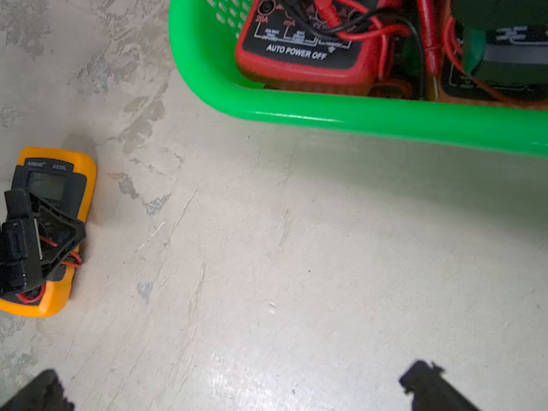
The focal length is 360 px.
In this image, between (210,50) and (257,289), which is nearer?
(210,50)

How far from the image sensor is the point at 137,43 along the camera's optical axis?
1.124 feet

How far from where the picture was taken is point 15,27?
15.77 inches

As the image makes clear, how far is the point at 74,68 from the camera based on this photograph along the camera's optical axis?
36.4cm

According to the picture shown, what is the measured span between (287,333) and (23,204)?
0.209 metres

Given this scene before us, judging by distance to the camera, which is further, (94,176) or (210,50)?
(94,176)

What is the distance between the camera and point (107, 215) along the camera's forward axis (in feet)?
1.086

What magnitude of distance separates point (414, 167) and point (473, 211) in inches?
1.73

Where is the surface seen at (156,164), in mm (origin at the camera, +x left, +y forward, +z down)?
(110, 321, -36)

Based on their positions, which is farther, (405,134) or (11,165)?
(11,165)

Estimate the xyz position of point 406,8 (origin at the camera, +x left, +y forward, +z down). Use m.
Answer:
(-0.075, 0.210, -0.105)

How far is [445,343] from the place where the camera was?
24.5 cm

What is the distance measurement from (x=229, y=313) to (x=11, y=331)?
0.248 meters

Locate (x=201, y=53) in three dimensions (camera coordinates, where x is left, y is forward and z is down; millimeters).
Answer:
(45, 211, -86)

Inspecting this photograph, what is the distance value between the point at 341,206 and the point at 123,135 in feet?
0.711

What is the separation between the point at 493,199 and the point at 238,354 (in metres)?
0.204

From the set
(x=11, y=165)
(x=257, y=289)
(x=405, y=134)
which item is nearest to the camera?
(x=405, y=134)

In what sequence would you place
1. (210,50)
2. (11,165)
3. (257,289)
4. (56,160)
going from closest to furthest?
(210,50) < (257,289) < (56,160) < (11,165)

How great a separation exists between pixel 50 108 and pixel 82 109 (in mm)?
48

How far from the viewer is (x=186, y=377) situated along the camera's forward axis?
0.956 feet

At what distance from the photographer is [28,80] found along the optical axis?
15.09 inches

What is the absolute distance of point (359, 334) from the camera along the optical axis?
0.260 m

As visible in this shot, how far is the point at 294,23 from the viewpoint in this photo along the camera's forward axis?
0.210 meters
